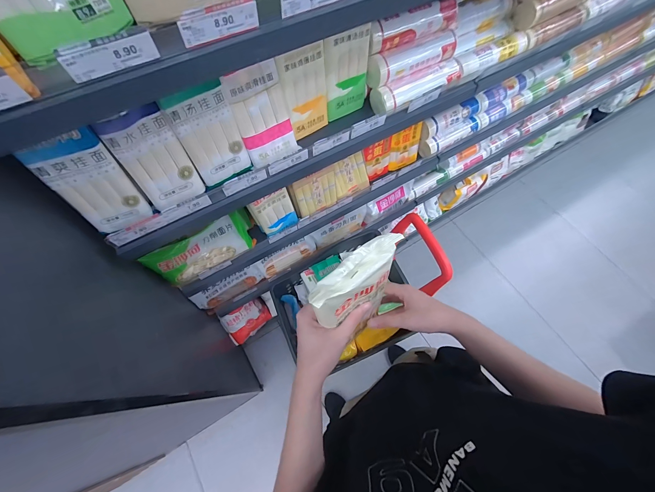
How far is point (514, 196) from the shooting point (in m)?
1.763

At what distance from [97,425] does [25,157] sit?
4.120ft

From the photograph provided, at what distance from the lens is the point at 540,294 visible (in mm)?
1616

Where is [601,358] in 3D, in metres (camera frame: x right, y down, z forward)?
(1.393, 0.575, 1.484)

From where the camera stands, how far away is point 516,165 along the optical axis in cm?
181.6

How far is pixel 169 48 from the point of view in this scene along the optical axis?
0.428 meters

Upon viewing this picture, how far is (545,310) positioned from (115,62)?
1996 mm

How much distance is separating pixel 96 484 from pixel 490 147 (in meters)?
2.335

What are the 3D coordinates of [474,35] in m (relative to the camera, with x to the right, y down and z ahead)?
(0.420, -0.600, 0.833)

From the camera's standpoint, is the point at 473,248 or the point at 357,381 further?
the point at 473,248

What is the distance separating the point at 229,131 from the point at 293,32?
8.63 inches

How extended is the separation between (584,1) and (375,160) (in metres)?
0.775

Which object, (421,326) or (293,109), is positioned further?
(293,109)

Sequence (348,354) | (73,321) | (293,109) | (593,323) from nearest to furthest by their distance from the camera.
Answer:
(73,321) < (293,109) < (348,354) < (593,323)

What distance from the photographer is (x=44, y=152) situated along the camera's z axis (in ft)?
1.454

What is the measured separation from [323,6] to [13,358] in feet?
1.985

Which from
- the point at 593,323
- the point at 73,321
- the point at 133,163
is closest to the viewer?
the point at 73,321

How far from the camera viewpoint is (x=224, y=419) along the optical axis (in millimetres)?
1451

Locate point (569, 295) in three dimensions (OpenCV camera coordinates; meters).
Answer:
(1.329, 0.272, 1.601)

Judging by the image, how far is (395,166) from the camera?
1059 mm

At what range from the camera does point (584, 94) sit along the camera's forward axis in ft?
5.434

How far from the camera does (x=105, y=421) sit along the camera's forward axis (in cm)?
121.4

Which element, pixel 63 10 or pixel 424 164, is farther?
pixel 424 164
